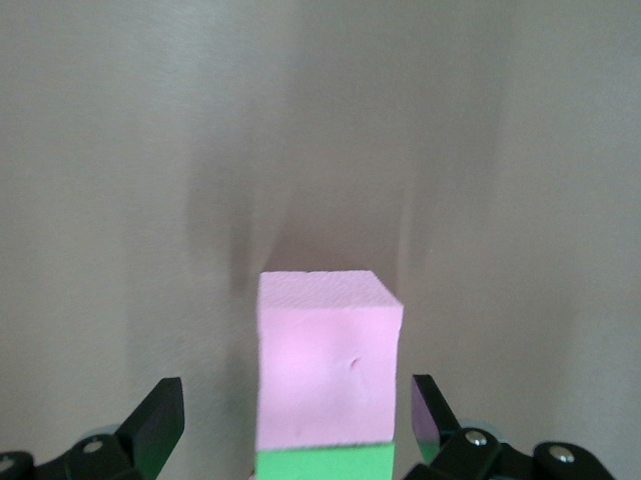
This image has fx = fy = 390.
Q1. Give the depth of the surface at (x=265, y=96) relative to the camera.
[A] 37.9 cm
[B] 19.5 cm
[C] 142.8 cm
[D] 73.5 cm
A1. [B]

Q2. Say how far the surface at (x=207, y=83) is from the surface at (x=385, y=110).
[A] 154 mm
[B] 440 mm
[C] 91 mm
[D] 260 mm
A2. [C]

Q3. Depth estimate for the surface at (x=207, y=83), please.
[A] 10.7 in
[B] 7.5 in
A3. [B]

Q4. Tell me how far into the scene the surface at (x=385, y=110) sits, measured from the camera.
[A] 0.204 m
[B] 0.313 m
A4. [A]

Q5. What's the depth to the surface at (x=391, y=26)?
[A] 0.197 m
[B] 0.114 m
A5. [A]

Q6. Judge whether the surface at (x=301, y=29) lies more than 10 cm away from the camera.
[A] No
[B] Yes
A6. [B]

